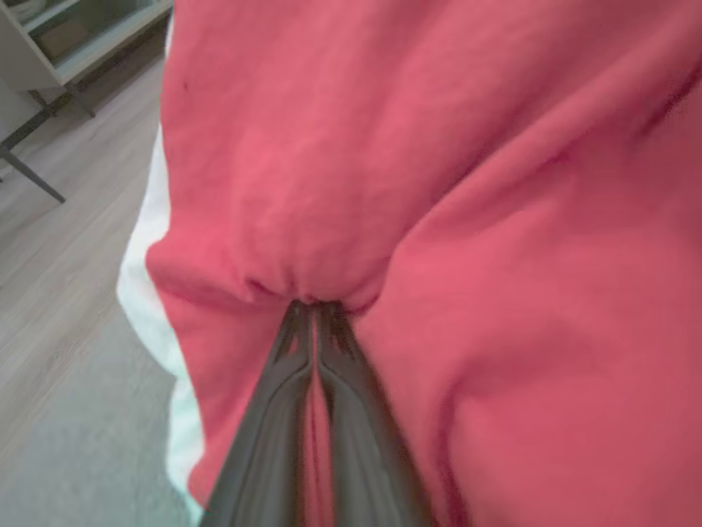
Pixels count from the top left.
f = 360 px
**Can you tell how far the point at (9, 109) is from the camera? [feet] Leave out the unit.**
4.3

**I'd like the distance from the camera to the point at (111, 136). [feet] Leave out the unit.**
3.9

**How far apart are the point at (9, 109) and the point at (69, 121) in real space, point to point? [feet] Leave out the unit.**
0.8

**Quick one: depth of the point at (50, 157)? [feet] Leave out the unit.**
4.0

**How much distance separates the camera from the point at (69, 121)? [feet] Leave out the unit.**
4.4

**Say the depth of the point at (99, 101). [feet] Leave out the unit.**
4.6

**Using depth, how far is the point at (122, 106) from the point at (111, 136)? [feet] Leave out the unit.**
0.7

